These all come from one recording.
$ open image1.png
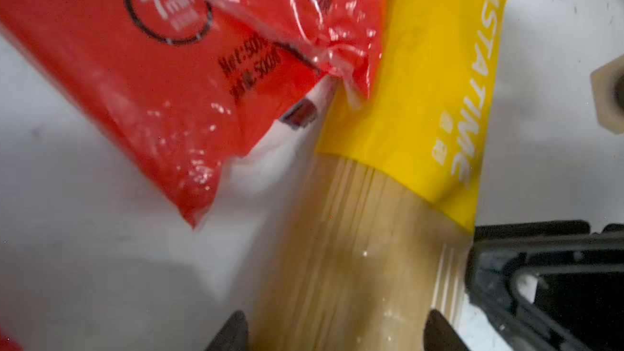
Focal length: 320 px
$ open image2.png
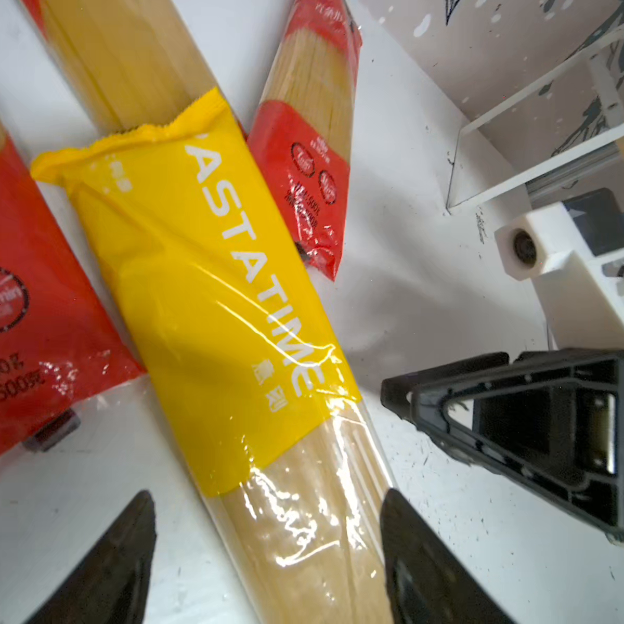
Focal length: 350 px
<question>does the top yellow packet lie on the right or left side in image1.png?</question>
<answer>right</answer>
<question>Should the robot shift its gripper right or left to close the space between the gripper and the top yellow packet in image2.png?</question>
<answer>left</answer>
